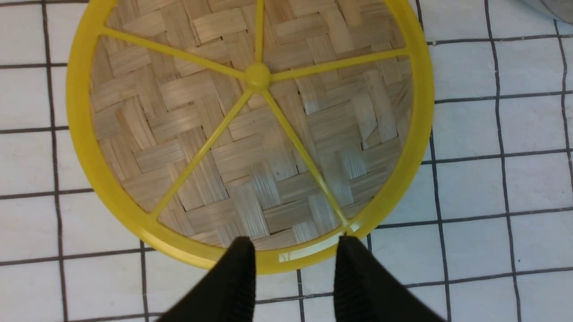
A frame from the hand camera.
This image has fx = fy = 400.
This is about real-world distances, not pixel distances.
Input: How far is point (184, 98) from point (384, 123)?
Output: 0.115m
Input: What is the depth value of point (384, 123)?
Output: 0.238m
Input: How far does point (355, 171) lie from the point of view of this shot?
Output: 0.233m
